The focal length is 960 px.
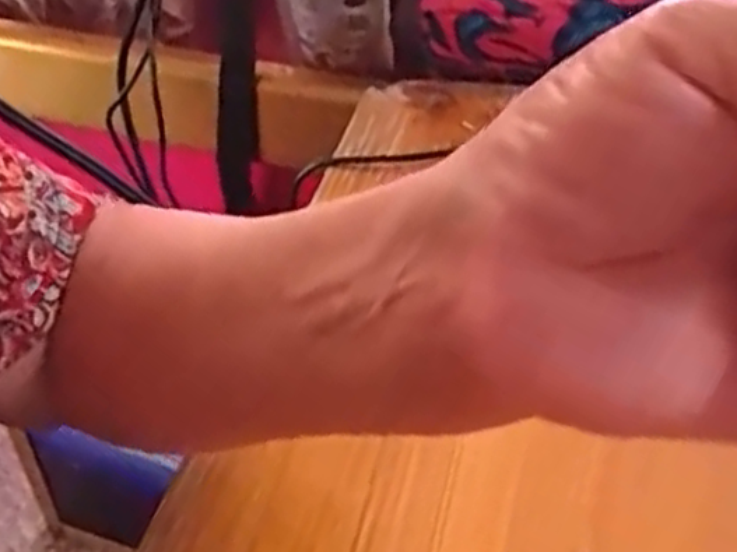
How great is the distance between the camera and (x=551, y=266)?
176 mm

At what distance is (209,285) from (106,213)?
0.074 metres

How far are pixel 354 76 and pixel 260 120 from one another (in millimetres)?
70

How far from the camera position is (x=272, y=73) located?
610 millimetres

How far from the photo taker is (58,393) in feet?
1.051

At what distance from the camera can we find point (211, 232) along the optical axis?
293 mm

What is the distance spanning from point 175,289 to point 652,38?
16.8 centimetres

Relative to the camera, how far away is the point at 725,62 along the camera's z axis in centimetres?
15.7

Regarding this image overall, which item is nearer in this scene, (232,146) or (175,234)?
(175,234)

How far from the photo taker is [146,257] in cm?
30.4

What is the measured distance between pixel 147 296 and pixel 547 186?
15.7 cm

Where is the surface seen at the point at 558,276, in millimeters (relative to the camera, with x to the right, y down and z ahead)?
(34, 0, 177)

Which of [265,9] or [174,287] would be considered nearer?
[174,287]

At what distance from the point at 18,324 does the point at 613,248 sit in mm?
204

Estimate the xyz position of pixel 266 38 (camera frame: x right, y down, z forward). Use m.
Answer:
(-0.068, -0.160, 0.634)

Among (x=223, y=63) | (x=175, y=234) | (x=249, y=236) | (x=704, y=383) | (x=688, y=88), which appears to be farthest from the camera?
(x=223, y=63)

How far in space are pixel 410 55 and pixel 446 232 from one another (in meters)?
0.440

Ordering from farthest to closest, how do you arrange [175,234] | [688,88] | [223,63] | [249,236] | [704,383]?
[223,63] > [175,234] > [249,236] > [704,383] > [688,88]

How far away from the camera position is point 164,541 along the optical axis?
32.1cm

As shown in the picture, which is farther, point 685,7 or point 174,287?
point 174,287

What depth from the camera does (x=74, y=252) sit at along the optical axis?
313 mm

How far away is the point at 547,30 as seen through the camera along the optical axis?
1.594ft

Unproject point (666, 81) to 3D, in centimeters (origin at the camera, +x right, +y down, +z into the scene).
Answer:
(4.9, -3.2, 16.0)
